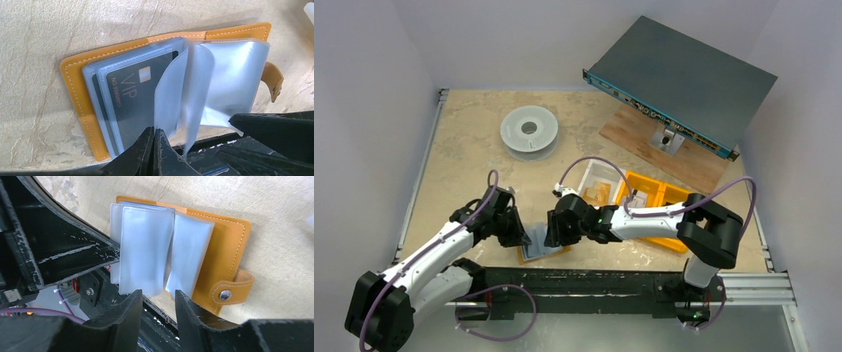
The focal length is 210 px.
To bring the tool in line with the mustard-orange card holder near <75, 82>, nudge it left.
